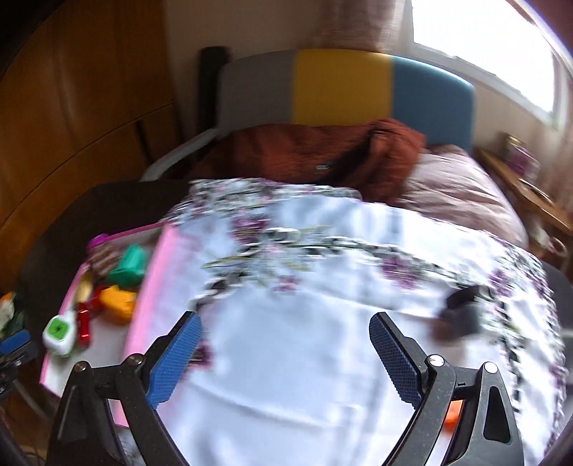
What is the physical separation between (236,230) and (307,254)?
120mm

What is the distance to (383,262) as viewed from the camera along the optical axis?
0.278 metres

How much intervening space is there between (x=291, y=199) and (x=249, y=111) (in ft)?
2.211

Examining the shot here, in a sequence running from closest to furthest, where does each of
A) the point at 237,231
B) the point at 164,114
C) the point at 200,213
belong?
the point at 237,231 → the point at 200,213 → the point at 164,114

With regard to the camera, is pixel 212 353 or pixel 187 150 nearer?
pixel 212 353

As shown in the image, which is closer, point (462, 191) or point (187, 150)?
point (462, 191)

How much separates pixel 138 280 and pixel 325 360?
25.3 cm

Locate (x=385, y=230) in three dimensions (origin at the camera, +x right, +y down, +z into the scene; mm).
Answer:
(158, -32, 319)

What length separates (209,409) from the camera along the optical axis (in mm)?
159

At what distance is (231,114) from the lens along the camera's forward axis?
0.837m

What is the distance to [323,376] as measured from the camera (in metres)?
0.185

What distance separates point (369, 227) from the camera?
0.326 meters

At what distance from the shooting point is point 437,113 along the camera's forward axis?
1.828ft

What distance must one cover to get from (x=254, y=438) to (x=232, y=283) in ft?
0.592

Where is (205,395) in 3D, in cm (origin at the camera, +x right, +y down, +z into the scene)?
(-7.6, 13.8, 16.7)

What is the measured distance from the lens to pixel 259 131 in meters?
0.699

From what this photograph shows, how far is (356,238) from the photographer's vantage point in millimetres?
310

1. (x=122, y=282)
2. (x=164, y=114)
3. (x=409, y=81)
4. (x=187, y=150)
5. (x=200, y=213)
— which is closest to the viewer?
(x=122, y=282)

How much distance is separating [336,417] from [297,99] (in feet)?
3.054

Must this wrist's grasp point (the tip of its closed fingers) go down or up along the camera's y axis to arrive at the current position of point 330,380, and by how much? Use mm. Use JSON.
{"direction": "down", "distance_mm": 87}

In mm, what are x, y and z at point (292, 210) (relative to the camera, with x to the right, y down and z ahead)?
(13, -67, 361)

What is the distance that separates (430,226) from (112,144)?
4.327 ft

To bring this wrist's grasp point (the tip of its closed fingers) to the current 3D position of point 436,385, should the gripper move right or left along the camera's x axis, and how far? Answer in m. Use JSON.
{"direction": "right", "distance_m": 0.049}

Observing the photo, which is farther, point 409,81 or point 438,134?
point 438,134

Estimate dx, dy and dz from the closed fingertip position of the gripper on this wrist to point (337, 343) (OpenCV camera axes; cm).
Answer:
(5.3, 5.9, 7.9)

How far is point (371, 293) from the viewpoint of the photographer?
247mm

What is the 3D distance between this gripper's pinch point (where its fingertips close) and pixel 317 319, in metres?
0.111
